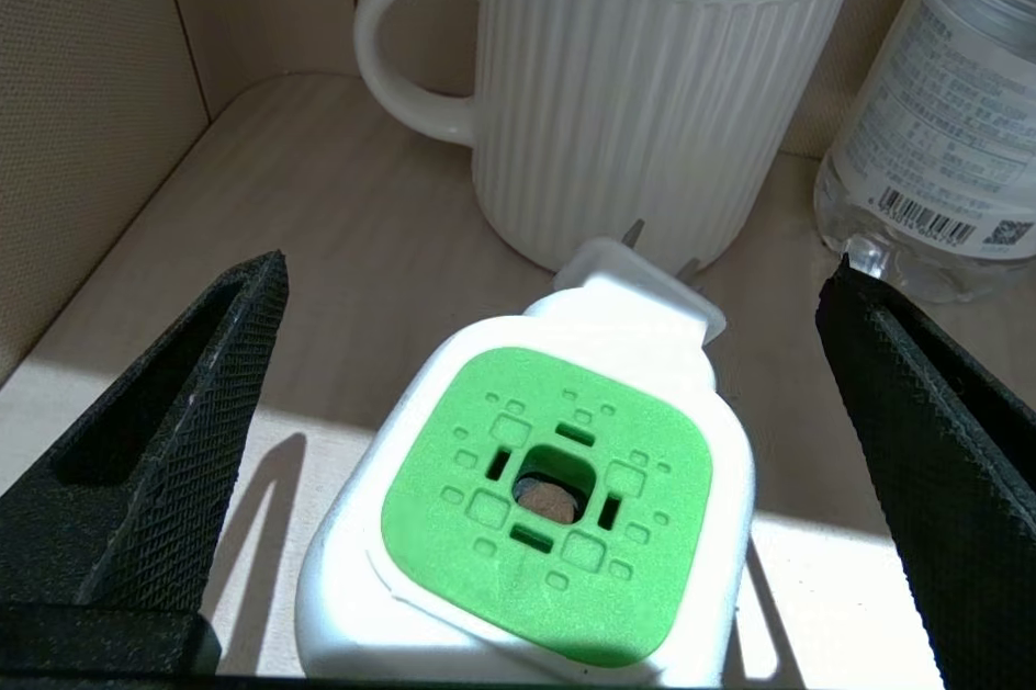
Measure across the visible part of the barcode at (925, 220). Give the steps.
Physical span ≈ 2.7 cm
Opposite edges: (879, 200), (967, 239)
Span in pixels = √((967 − 879)² + (239 − 200)²) = 96 px
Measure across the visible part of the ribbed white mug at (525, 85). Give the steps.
Physical span ≈ 12.3 cm
Opposite edges: (368, 85), (804, 85)
Span in pixels = 804 − 368 = 436 px
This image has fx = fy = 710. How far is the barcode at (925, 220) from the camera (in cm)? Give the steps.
Distance from the camera = focal length × physical span / span in pixels = 710 × 2.7 / 96 = 20.0 cm
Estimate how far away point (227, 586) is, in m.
0.159
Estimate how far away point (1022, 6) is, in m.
0.168
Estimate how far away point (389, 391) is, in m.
0.196
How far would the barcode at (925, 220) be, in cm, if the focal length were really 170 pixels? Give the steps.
Distance from the camera = focal length × physical span / span in pixels = 170 × 2.7 / 96 = 4.8 cm
